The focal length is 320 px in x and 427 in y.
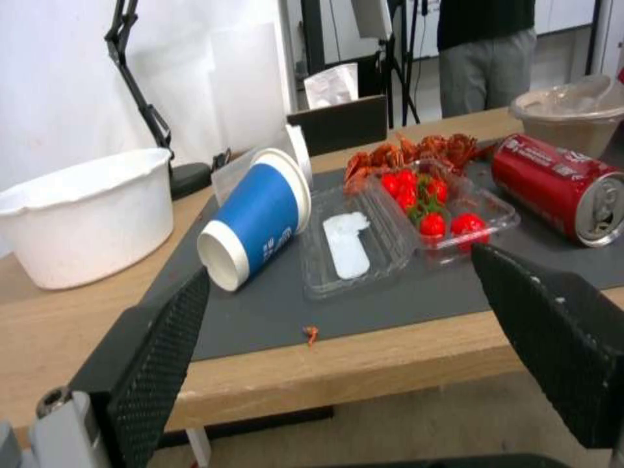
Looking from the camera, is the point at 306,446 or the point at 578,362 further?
the point at 306,446

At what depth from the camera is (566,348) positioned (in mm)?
76

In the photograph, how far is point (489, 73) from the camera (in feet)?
4.139

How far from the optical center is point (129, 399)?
0.071 meters

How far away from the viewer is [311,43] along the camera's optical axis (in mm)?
877

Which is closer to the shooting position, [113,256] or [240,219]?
[240,219]

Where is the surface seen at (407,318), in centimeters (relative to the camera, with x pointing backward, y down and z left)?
(-25.8, 4.8, -7.8)

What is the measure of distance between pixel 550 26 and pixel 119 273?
3509mm

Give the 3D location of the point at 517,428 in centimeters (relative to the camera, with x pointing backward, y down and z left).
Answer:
(-97.4, 43.5, -63.7)

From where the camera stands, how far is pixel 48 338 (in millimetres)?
323

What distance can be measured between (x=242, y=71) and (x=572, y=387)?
2.525 ft

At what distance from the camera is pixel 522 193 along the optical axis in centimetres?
34.8

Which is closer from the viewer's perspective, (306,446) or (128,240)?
(128,240)

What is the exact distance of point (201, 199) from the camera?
0.615 metres

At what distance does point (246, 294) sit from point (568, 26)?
353.6 cm

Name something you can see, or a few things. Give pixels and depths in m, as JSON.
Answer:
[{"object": "blue paper cup", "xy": [257, 218], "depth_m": 0.329}]

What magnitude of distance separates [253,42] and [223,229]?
522mm

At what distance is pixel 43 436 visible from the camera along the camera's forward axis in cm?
6.0
